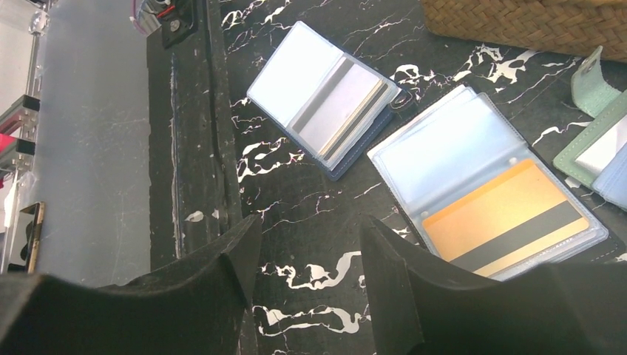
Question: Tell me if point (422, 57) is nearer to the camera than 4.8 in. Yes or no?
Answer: No.

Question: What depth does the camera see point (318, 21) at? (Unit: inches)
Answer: 14

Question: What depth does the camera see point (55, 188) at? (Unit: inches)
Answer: 23

